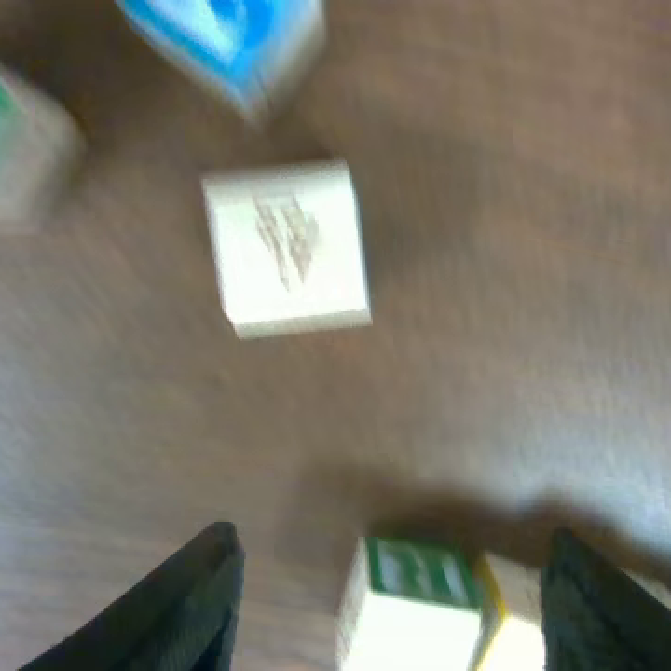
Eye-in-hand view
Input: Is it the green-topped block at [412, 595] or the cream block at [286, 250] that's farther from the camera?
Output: The green-topped block.
